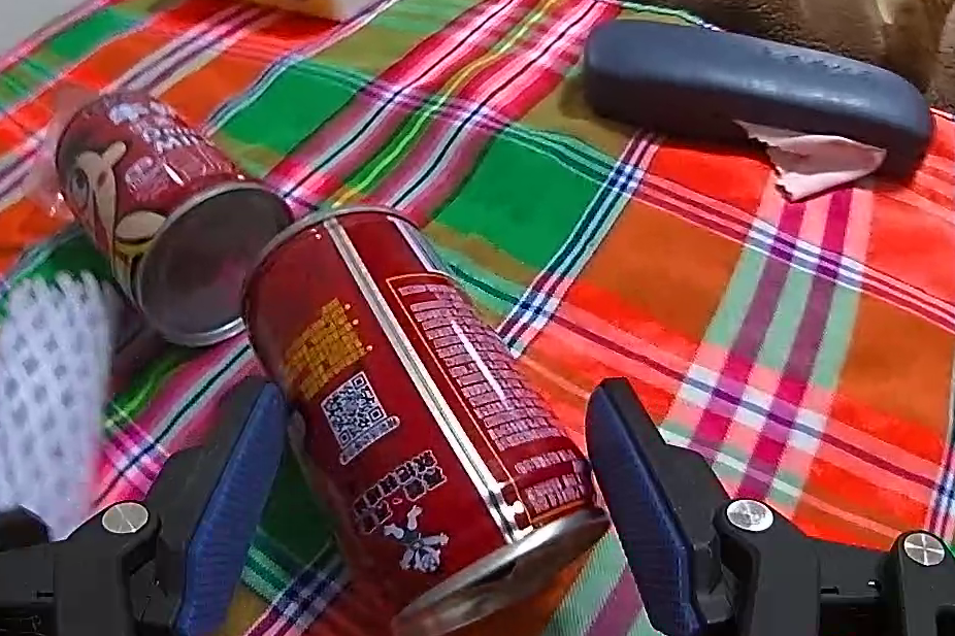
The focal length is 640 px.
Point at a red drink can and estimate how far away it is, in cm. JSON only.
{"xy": [452, 484], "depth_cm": 9.7}
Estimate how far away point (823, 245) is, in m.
0.181
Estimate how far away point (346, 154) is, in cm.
23.0
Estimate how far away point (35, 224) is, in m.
0.219
